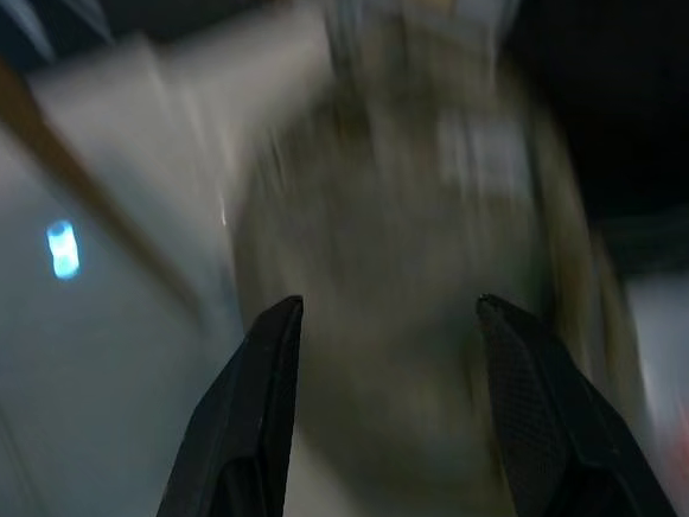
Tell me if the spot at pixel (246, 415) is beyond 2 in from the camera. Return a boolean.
true

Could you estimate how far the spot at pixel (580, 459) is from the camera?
~2.7 in

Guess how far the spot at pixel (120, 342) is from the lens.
~34.5 in

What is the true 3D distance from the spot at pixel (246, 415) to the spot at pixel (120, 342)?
~35.6 in

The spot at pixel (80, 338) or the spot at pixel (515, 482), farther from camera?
the spot at pixel (80, 338)

